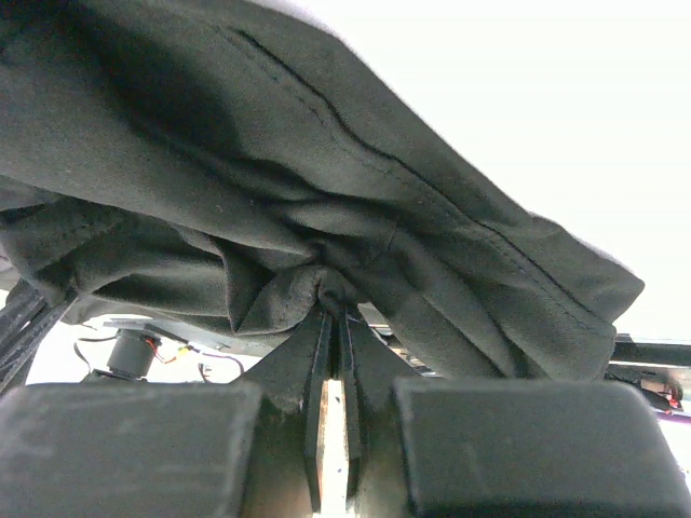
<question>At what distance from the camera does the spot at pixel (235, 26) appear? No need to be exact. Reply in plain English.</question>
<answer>The camera is separated from the spot at pixel (235, 26) by 8 centimetres.</answer>
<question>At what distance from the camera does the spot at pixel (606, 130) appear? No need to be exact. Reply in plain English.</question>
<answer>The camera is separated from the spot at pixel (606, 130) by 8 centimetres.</answer>
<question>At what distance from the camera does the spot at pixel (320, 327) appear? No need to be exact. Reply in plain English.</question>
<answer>The camera is separated from the spot at pixel (320, 327) by 11 centimetres.</answer>
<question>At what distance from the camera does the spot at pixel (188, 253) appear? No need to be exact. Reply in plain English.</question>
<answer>The camera is separated from the spot at pixel (188, 253) by 16 centimetres.</answer>
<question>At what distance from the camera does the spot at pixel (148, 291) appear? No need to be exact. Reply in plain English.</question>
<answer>The camera is separated from the spot at pixel (148, 291) by 18 centimetres.</answer>
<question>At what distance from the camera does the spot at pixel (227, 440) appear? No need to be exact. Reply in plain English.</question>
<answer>The camera is separated from the spot at pixel (227, 440) by 3 centimetres.</answer>
